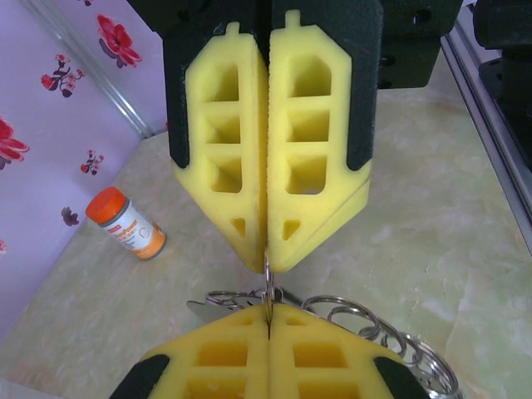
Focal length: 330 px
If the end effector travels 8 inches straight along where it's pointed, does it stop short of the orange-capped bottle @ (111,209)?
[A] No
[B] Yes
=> B
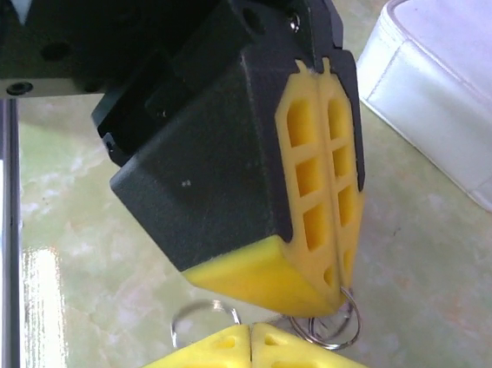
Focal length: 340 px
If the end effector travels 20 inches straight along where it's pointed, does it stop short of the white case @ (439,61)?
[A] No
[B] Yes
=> A
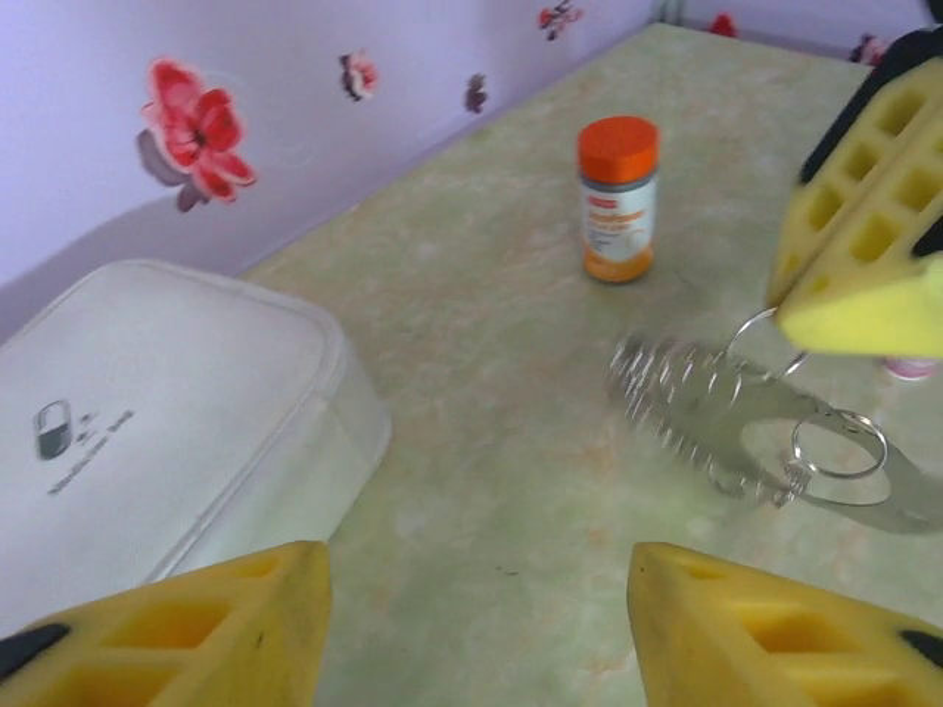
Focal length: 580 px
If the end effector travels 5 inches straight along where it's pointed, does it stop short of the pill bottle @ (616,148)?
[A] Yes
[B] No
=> A
